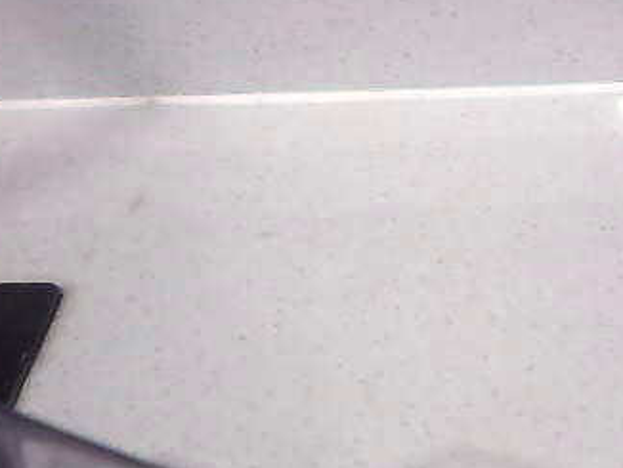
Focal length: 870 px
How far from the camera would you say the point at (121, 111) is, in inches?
About 13.4in
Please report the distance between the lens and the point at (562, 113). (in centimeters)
About 31.1cm
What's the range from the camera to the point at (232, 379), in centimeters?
About 22.4cm
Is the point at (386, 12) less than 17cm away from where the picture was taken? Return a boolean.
False
